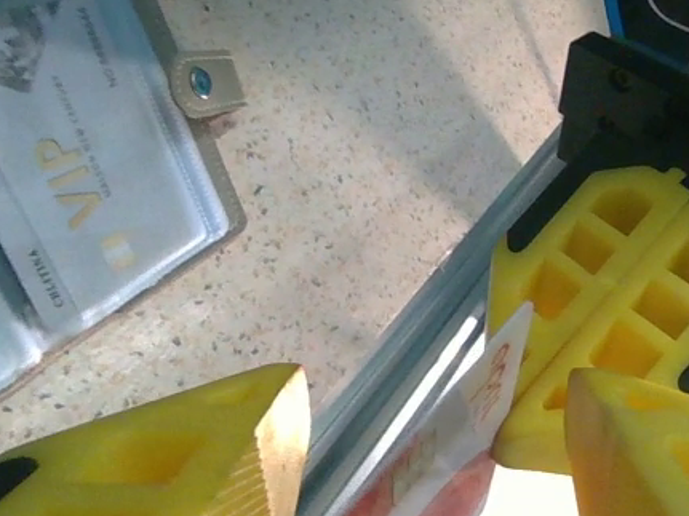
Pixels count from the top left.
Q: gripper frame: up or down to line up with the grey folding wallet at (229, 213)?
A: down
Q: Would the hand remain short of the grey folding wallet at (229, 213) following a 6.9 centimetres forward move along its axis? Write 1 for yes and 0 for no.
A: 1
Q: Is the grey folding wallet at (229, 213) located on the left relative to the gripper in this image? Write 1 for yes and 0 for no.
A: 1
